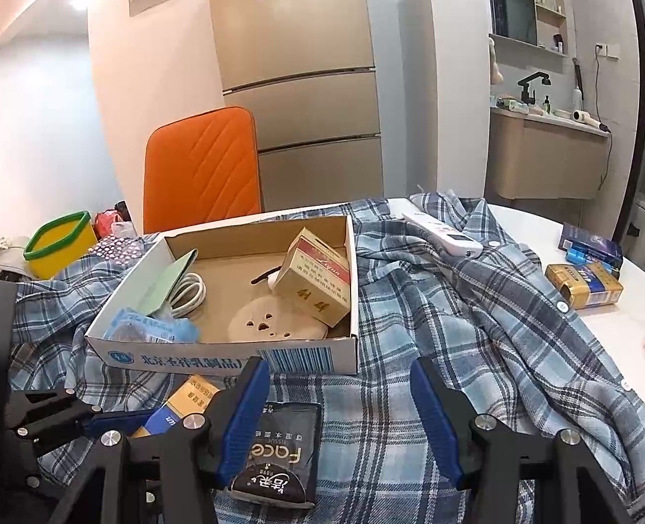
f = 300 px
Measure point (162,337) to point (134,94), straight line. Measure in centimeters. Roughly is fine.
172 centimeters
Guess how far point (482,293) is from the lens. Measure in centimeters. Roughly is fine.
23 centimeters
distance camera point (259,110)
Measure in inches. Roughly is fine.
37 inches
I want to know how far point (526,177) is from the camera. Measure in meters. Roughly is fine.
1.14 meters
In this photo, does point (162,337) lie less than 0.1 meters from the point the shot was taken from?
no
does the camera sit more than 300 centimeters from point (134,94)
no
